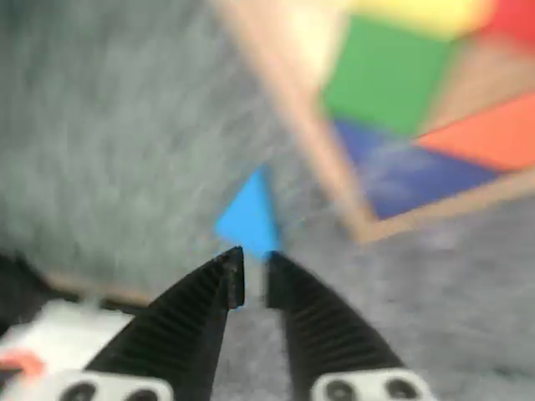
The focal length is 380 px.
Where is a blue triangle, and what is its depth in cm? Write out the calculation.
Pixel: (404, 175)
Opposite edges: (393, 216), (417, 146)
Size in the image = sqrt((417 - 393)**2 + (216 - 146)**2) = 74 px
Physical size ~ 2.8 cm
Depth = focal length * physical size / size in the image = 380 * 2.8 / 74 = 14.4 cm
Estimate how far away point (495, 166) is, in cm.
13.5
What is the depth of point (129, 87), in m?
0.137
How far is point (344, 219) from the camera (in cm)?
15.1
